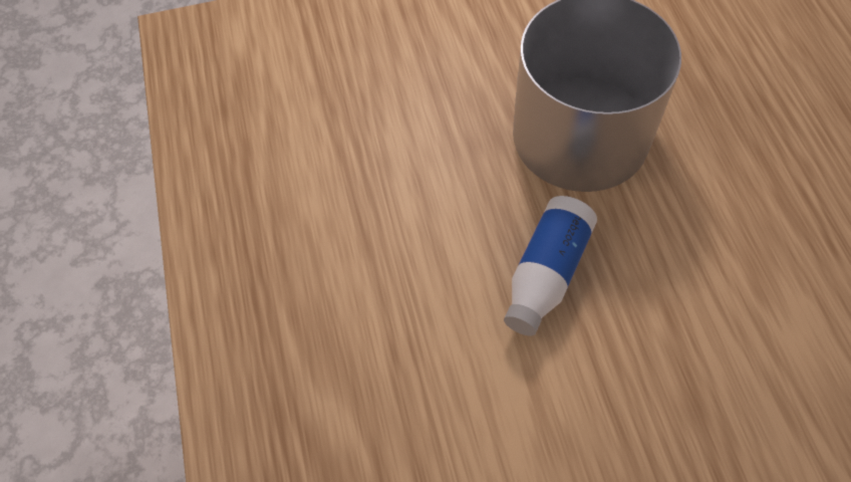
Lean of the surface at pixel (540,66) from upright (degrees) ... 1°
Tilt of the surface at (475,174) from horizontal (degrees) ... 0°
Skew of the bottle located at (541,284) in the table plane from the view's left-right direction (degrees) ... 64°
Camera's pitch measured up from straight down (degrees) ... 29°
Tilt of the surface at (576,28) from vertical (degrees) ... 0°
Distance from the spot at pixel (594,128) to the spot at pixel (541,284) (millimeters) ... 144 millimeters
